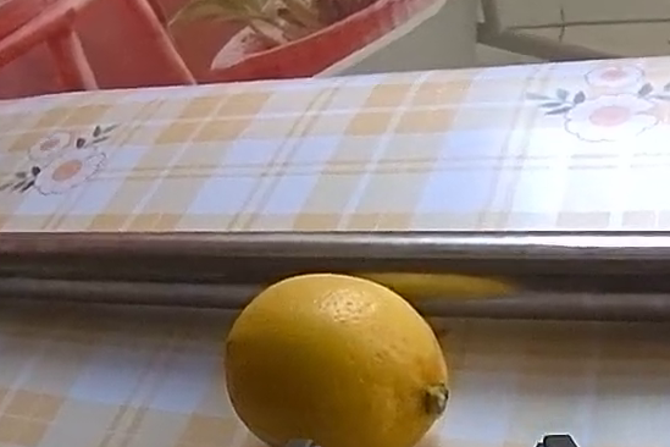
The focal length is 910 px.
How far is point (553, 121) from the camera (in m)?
0.381
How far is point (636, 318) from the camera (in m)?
0.272
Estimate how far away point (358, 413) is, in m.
0.233
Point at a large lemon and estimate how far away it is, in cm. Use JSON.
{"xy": [331, 358], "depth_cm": 23.4}
